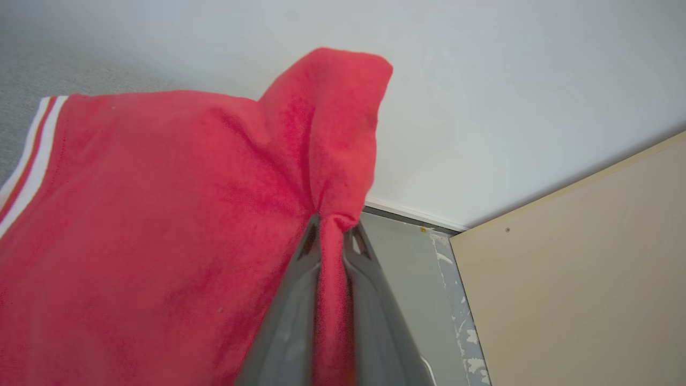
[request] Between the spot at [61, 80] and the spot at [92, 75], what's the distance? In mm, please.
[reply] 28 mm
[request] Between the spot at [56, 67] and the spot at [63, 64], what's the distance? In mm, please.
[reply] 7 mm
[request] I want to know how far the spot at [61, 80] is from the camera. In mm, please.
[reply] 200 mm
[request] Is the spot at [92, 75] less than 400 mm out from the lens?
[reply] yes
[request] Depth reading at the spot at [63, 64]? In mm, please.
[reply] 209 mm
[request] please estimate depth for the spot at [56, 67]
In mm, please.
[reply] 204 mm
